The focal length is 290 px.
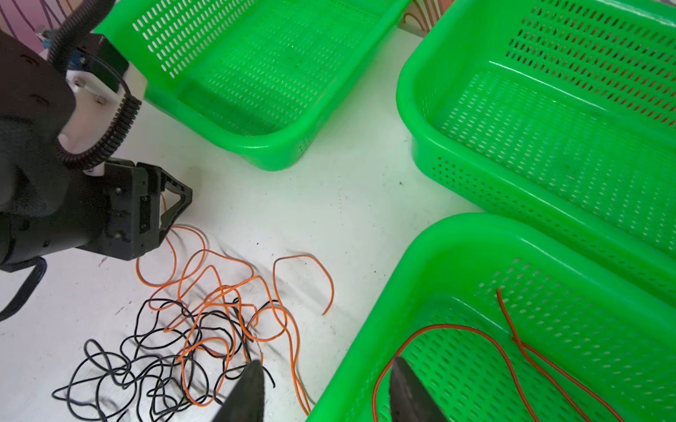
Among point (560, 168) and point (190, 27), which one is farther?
point (190, 27)

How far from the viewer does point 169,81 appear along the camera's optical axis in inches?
14.27

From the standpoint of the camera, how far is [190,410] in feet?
0.800

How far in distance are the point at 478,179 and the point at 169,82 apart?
1.248ft

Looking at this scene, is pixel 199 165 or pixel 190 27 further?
pixel 190 27

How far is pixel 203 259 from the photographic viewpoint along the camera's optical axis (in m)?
0.293

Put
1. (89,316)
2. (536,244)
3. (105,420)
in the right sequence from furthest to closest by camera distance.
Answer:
(89,316)
(105,420)
(536,244)

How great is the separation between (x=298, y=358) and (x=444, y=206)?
20.9 cm

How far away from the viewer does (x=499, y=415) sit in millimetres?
245

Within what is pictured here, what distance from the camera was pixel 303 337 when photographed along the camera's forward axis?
0.268 meters

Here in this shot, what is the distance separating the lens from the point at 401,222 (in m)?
0.314

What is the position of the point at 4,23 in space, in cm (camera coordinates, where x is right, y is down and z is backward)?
(-50.4, -26.6, -40.3)

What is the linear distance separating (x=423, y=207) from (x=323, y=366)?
0.183 meters

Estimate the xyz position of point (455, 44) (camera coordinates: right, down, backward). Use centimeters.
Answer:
(12.7, -17.0, -32.2)

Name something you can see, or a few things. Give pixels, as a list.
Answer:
- dark red cable (507,354)

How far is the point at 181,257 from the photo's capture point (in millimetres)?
295

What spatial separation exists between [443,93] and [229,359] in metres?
0.361

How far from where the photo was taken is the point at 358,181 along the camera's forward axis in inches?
13.08
